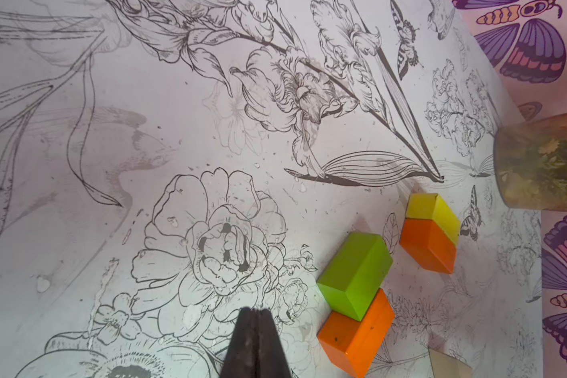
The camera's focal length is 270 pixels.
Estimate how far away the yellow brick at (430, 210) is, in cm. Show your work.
Physical span ≈ 6.6 cm
Edges: (409, 198), (460, 227)
Span in the image = √((460 − 409)² + (227 − 198)²) = 59 px
Distance = focal length × physical span / span in the image = 270 × 6.6 / 59 = 30.2 cm
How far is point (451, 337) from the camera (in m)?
0.343
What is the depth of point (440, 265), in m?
0.290
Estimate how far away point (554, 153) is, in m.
0.415
